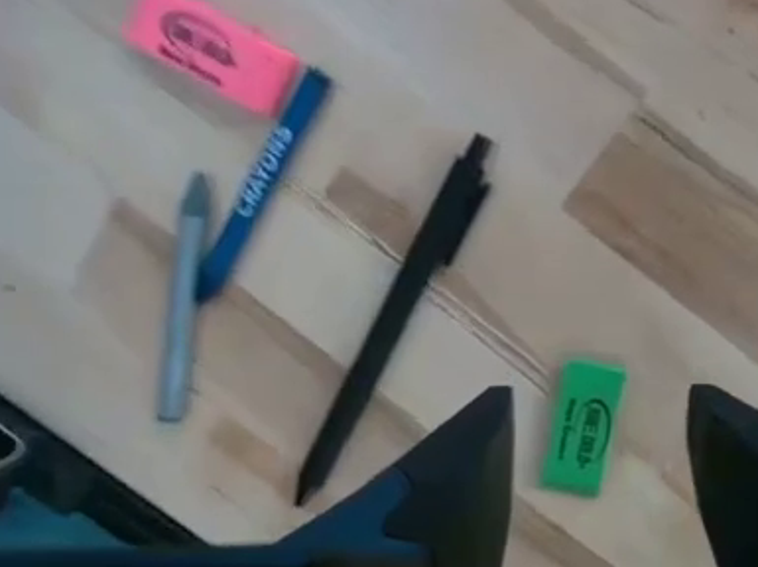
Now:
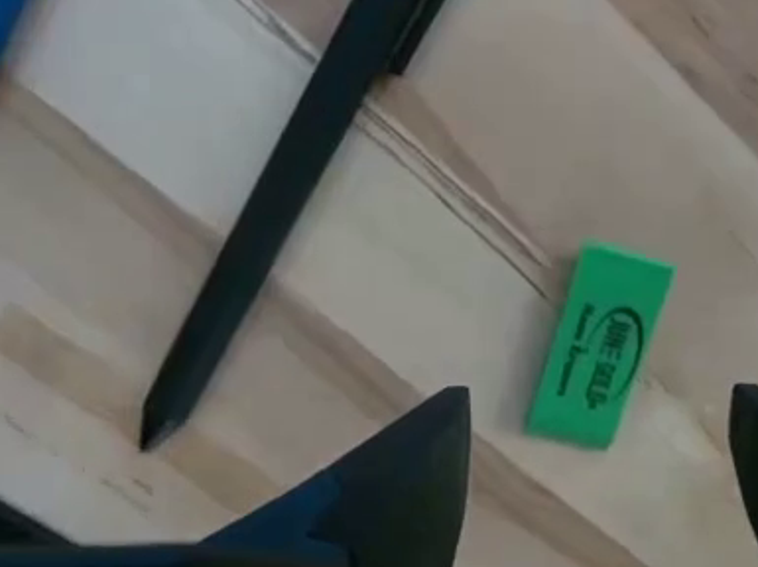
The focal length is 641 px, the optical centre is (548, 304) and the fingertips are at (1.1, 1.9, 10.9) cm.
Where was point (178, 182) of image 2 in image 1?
[323, 336]
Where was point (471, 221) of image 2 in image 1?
[498, 350]
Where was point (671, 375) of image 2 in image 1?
[636, 444]
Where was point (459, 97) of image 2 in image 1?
[487, 275]
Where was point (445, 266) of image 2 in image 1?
[483, 379]
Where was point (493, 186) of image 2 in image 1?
[510, 327]
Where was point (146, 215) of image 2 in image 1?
[304, 357]
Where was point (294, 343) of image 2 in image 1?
[391, 433]
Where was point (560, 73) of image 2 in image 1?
[544, 258]
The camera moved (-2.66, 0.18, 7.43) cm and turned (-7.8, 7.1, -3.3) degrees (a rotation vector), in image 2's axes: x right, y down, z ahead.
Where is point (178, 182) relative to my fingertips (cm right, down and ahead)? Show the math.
Match in image 1: (323, 336)
Lens distortion: small
With the camera's turn undone = (323, 336) rotated by (7.8, -7.1, 3.3) degrees = (229, 232)
Shift in x = 229 - 178 = 51 px
Pixels from centre = 229 - 548 = -319 px
Depth = (focal length · move right - pixels from centre · move ahead) / shift = (641 · (-2.66) - (-319) · 7.43) / 51 = (-1705.06 - (-2370.17)) / 51 = 665.11 / 51 = 13.0 cm
Right of the camera = (x - centre x) · depth / focal length = (178 - 548) · 13.0 / 641 = -7.5 cm
Down from the camera = (y - centre y) · depth / focal length = (182 - 304) · 13.0 / 641 = -2.5 cm
Offset = (right, down, depth) - fingertips = (-7.5, -2.5, 13.0) - (1.1, 1.9, 10.9) = (-8.6, -4.4, 2.1) cm
Would the fingertips close on that exact spot? no
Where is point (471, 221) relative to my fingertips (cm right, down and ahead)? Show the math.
Match in image 1: (498, 350)
Lens distortion: small
With the camera's turn undone = (498, 350) rotated by (7.8, -7.1, 3.3) degrees = (417, 257)
Shift in x = 417 - 471 = -54 px
Pixels from centre = 417 - 548 = -131 px
Depth = (focal length · move right - pixels from centre · move ahead) / shift = (641 · (-2.66) - (-131) · 7.43) / (-54) = (-1705.06 - (-973.33)) / (-54) = -731.73 / (-54) = 13.6 cm
Right of the camera = (x - centre x) · depth / focal length = (471 - 548) · 13.6 / 641 = -1.6 cm
Down from the camera = (y - centre y) · depth / focal length = (221 - 304) · 13.6 / 641 = -1.8 cm
Offset = (right, down, depth) - fingertips = (-1.6, -1.8, 13.6) - (1.1, 1.9, 10.9) = (-2.7, -3.7, 2.7) cm
Would the fingertips close on that exact spot? no
